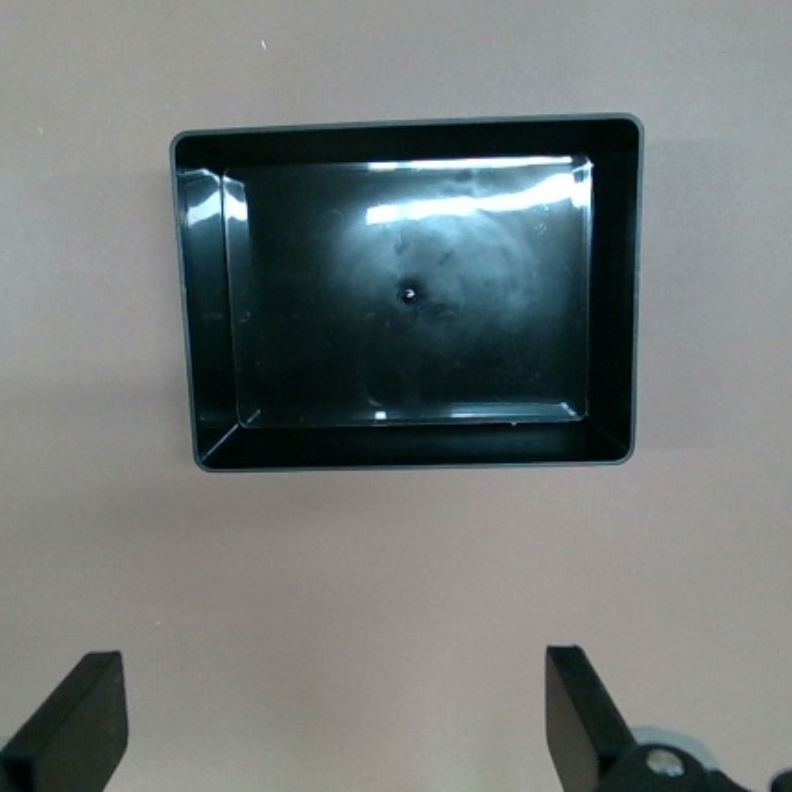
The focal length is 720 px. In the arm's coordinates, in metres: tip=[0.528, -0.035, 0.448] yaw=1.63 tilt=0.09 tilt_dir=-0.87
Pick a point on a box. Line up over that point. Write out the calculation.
Box: at (202, 288)
Where the gripper would land: (402, 382)
Error right in the image ≈ -0.147 m
Error up in the image ≈ 0.082 m
Image right, in the arm's axes = (cos(yaw), sin(yaw)) = (cos(1.63), sin(1.63)) = (-0.059, 0.998)
Image up, in the arm's axes = (-sin(yaw), cos(yaw)) = (-0.998, -0.059)
Move = error right * image right + error up * image up = -0.147 * (-0.059, 0.998) + 0.082 * (-0.998, -0.059) = (-0.073, -0.152) m
Goal = tip + move = (0.528, -0.035) + (-0.073, -0.152) = (0.455, -0.187) m
Distance to move = sqrt((-0.073)^2 + (-0.152)^2) = 0.169 m
Lined up to begin with (within 0.02 m)? 0.169 >= 0.02, so no
